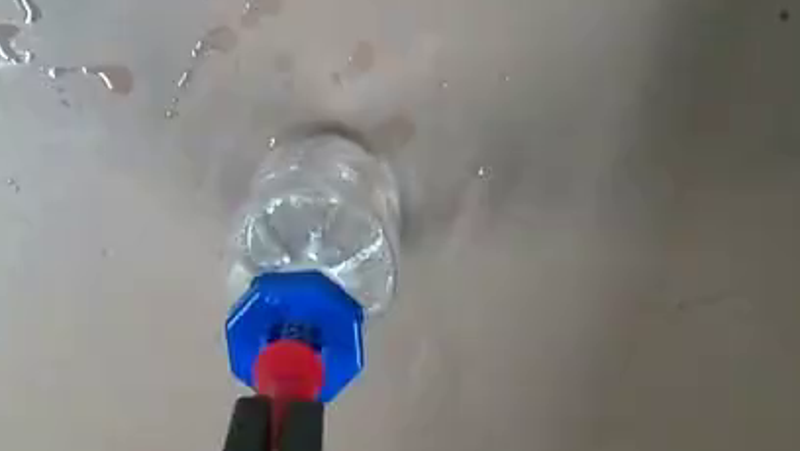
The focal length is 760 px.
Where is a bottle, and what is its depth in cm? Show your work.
Position in the image: (314, 244)
Opposite edges: (232, 260), (397, 271)
Size in pixels = √((397 - 232)² + (271 - 260)²) = 165 px
Physical size ≈ 4.9 cm
Distance from the camera = focal length × physical size / size in pixels = 760 × 4.9 / 165 = 22.6 cm
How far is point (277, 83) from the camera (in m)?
0.282
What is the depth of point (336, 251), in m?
0.222
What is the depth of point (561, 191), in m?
0.285
